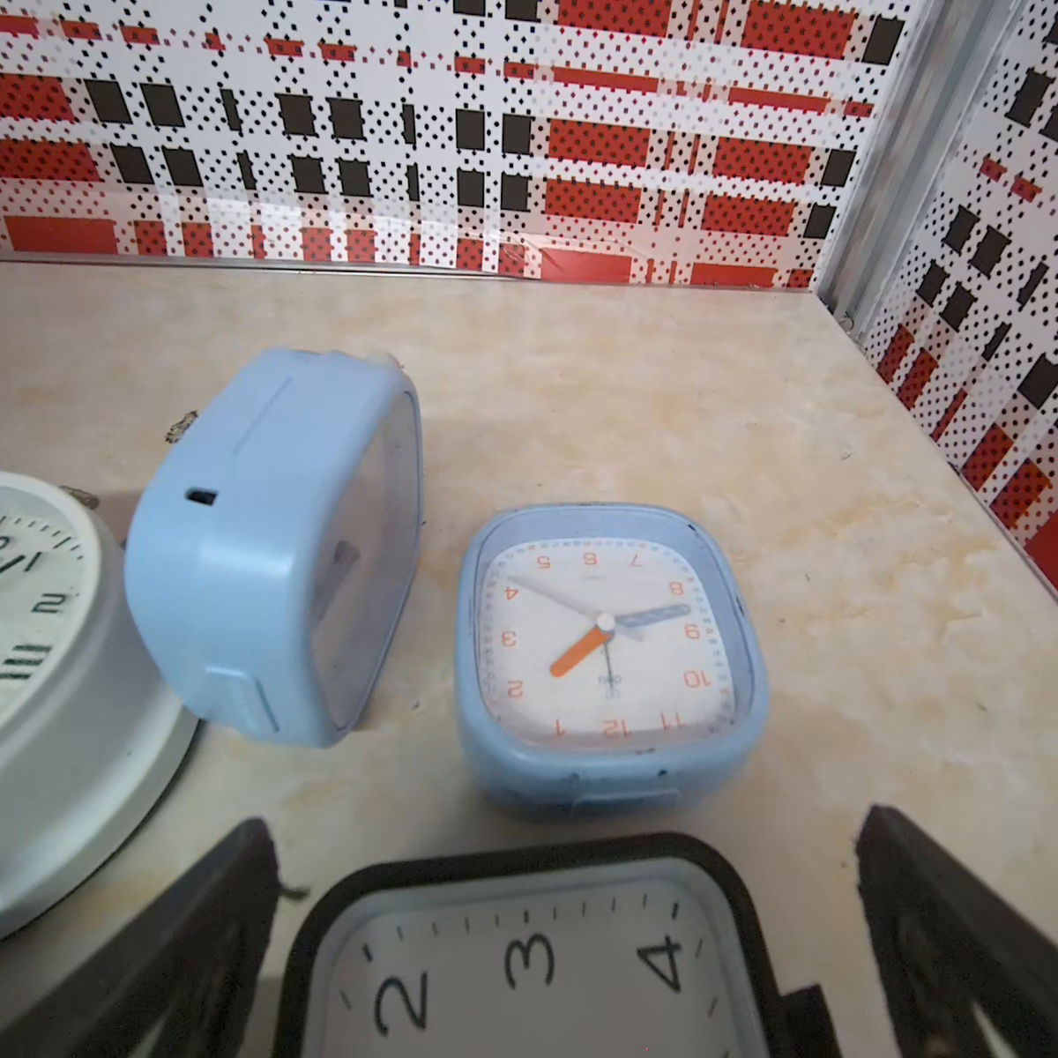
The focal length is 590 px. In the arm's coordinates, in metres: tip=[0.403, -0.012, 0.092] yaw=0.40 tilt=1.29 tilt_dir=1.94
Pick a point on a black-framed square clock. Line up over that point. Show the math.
Black-framed square clock: pixel (529, 960)
Spot straight below the gripper: (536, 944)
Gap right in the picture ≈ -0.002 m
Gap up in the picture ≈ -0.004 m
Picture right, in the arm's axes = (cos(yaw), sin(yaw)) = (cos(0.40), sin(0.40)) = (0.921, 0.389)
Picture up, in the arm's axes = (-sin(yaw), cos(yaw)) = (-0.389, 0.921)
Move = gap right * picture right + gap up * picture up = -0.002 * (0.921, 0.389) + (-0.004) * (-0.389, 0.921) = (0.000, -0.004) m
Target = tip + move = (0.403, -0.012) + (0.000, -0.004) = (0.403, -0.016) m
Distance to move = sqrt(0.000^2 + (-0.004)^2) = 0.004 m
Lined up to begin with (within 0.02 m)? 0.004 < 0.02, so yes
